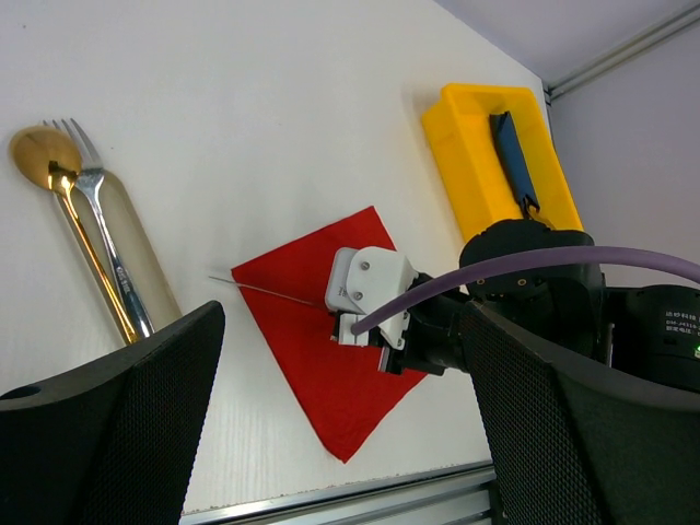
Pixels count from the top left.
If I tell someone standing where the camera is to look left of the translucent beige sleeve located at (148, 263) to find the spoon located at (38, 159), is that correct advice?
Yes
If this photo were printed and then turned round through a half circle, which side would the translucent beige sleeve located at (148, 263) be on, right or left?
Right
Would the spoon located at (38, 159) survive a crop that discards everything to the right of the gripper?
Yes
